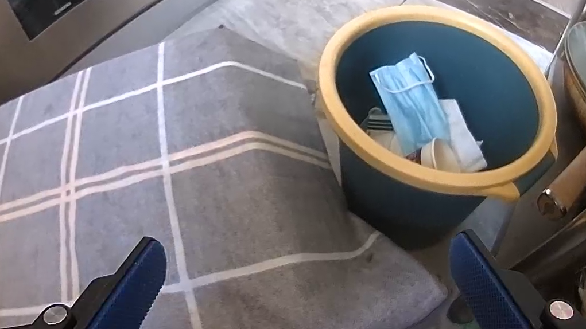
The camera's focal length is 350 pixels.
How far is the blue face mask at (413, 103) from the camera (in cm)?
43.1
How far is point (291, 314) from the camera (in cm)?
23.9
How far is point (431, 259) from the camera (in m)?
0.445
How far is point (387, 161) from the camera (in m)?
0.280
